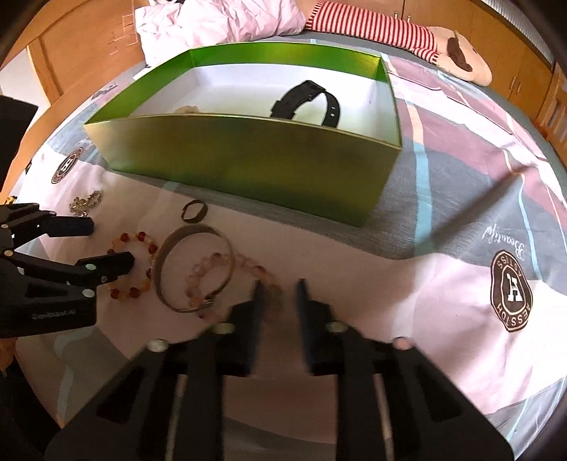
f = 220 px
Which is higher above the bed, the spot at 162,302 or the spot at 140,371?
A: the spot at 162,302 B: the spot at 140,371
B

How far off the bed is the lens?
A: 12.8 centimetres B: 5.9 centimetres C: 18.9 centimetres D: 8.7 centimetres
A

